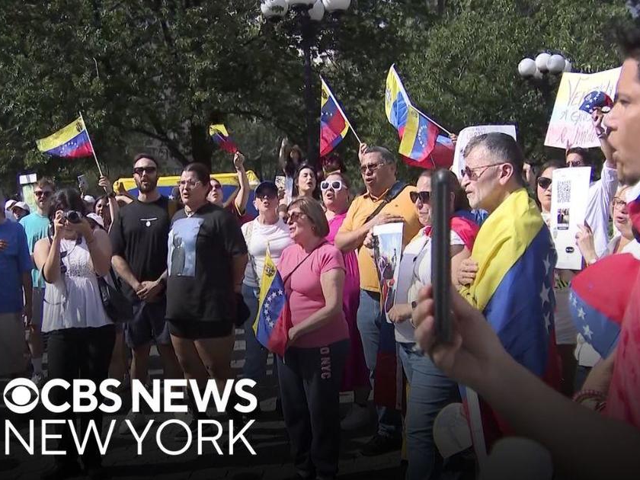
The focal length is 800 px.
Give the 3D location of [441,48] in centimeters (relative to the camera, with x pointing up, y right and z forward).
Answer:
(562, 356, 2366)

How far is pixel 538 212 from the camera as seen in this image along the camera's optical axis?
313cm

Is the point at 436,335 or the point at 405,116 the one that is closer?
the point at 436,335

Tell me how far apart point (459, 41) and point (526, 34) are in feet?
6.23

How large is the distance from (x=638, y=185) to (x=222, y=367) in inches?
175

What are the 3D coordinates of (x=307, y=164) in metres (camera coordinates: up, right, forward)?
(0.72, -0.12, 7.72)

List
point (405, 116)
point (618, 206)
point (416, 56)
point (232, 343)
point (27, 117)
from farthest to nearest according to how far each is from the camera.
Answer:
1. point (416, 56)
2. point (27, 117)
3. point (405, 116)
4. point (232, 343)
5. point (618, 206)

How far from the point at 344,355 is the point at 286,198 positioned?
3957mm

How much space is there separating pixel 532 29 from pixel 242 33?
8.23 meters

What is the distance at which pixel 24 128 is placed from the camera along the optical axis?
20.3 metres

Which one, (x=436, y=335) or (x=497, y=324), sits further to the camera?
(x=497, y=324)

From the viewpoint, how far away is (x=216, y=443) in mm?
5621

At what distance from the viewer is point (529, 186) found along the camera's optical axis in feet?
16.8

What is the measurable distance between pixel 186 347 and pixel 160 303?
61cm

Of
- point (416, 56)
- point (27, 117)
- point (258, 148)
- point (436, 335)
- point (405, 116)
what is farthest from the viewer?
point (258, 148)

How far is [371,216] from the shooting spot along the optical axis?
5.29 m

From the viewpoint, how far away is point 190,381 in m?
5.66

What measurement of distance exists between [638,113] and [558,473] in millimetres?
641

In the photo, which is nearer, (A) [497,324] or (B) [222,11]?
(A) [497,324]

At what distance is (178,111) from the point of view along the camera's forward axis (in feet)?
68.5

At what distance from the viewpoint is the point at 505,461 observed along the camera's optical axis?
4.46ft

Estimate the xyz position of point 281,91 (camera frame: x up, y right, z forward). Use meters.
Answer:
(4.18, -1.08, 22.46)

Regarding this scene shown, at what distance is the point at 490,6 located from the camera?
952 inches
